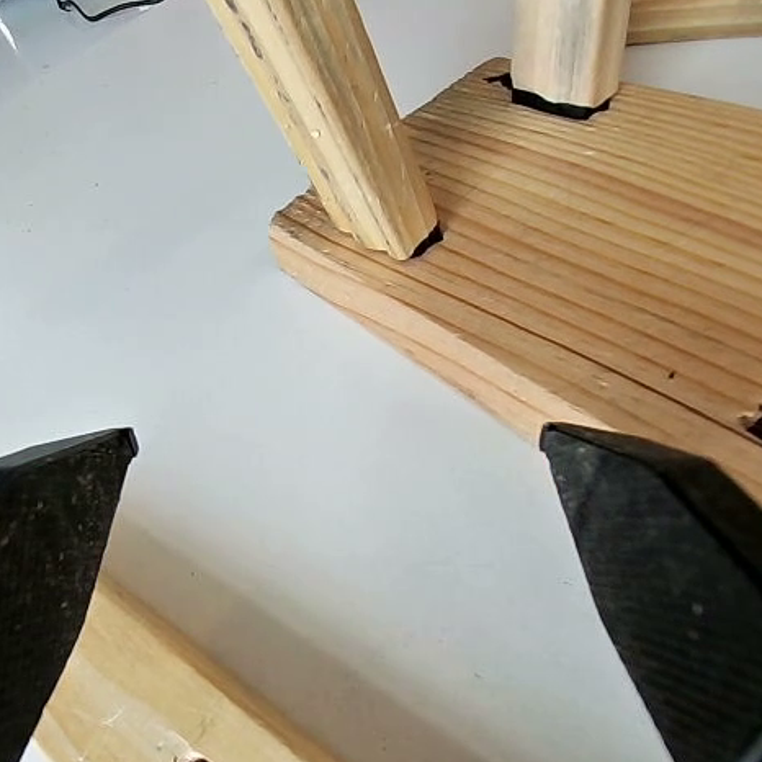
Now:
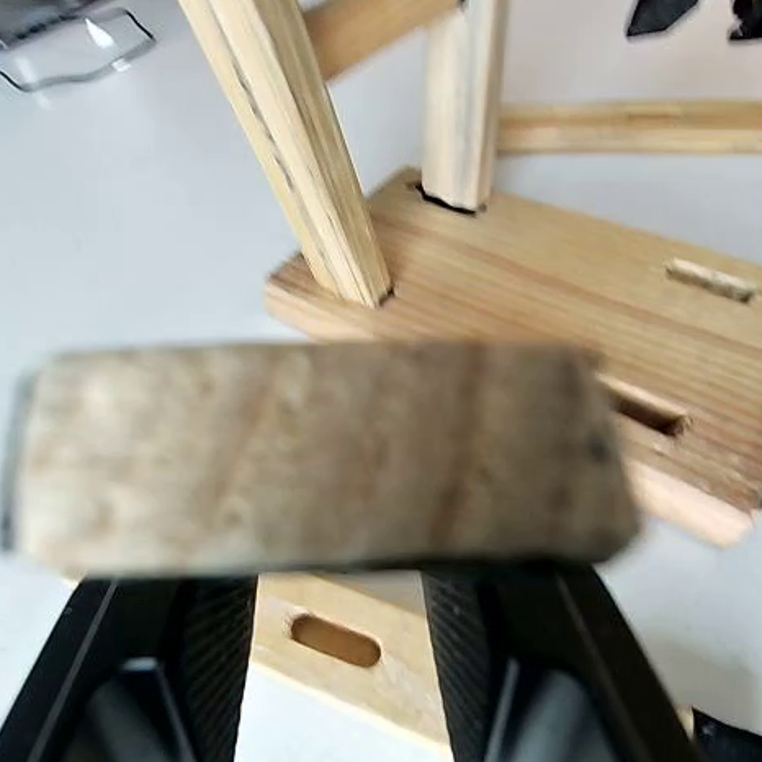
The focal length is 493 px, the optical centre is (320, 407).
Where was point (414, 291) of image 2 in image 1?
[473, 236]
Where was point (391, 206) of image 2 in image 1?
[460, 113]
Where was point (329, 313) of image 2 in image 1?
[344, 268]
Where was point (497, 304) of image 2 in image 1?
[606, 256]
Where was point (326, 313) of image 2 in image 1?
[340, 267]
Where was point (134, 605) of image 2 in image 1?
on the gripper
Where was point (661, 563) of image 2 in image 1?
out of view
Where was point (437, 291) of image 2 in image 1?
[509, 235]
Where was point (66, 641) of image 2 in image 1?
on the gripper
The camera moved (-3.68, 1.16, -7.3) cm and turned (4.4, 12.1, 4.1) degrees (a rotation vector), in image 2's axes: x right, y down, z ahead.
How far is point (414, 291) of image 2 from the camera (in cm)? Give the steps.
In image 1: (473, 236)
Lens distortion: small
Corrected for the turn = (473, 236) rotated by (-4.4, -12.1, -4.1) degrees = (352, 277)
Disparity in x = 352 - 414 = -62 px
Pixels from centre = 352 - 320 = 32 px
Depth = (focal length * move right - pixels from centre * move ahead) / disparity = (493 * (-3.68) - 32 * (-7.3)) / (-62) = (-1814.24 - (-233.6)) / (-62) = -1580.64 / (-62) = 25.5 cm
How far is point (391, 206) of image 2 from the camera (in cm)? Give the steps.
In image 1: (460, 113)
Lens distortion: small
Corrected for the turn = (460, 113) rotated by (-4.4, -12.1, -4.1) degrees = (331, 165)
Disparity in x = 331 - 391 = -60 px
Pixels from centre = 331 - 320 = 11 px
Depth = (focal length * move right - pixels from centre * move ahead) / disparity = (493 * (-3.68) - 11 * (-7.3)) / (-60) = (-1814.24 - (-80.3)) / (-60) = -1733.94 / (-60) = 28.9 cm
